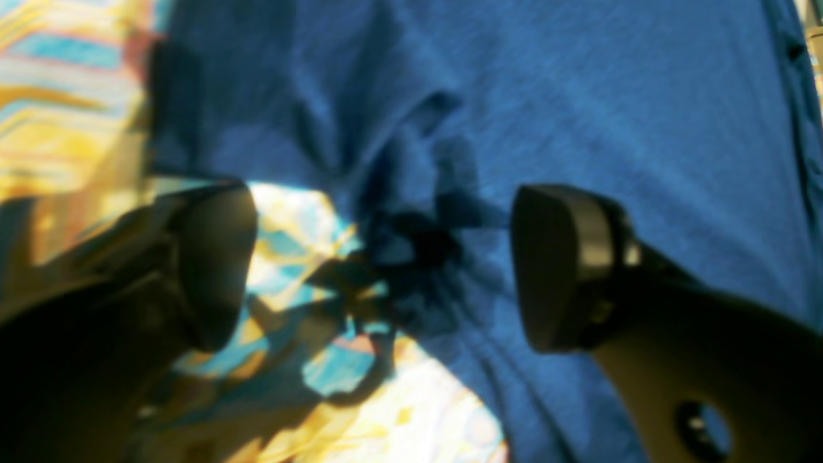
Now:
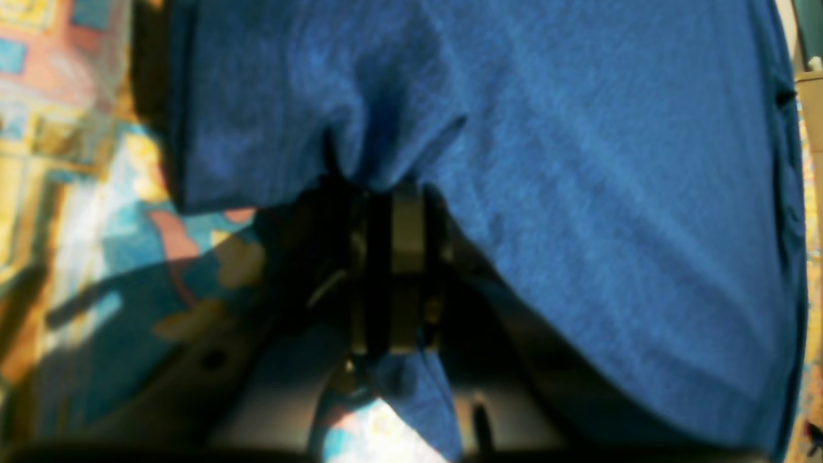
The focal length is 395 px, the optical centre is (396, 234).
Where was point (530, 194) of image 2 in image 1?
[527, 151]
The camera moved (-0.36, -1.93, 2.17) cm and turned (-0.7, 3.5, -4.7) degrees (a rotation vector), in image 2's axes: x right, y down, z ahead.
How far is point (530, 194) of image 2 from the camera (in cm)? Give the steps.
Same point in image 1: (527, 151)
Lens distortion: small
Without the rotation = (527, 151) rotated by (0.7, -3.5, 4.7) degrees = (507, 157)
Parallax in y = 157 - 194 = -37 px
Pixels from centre = 157 - 234 = -77 px
Depth = (focal length · move down - pixels from centre · move ahead) / parallax = (395 · (-1.93) - (-77) · 2.17) / (-37) = (-762.35 - (-167.09)) / (-37) = -595.26 / (-37) = 16.1 cm
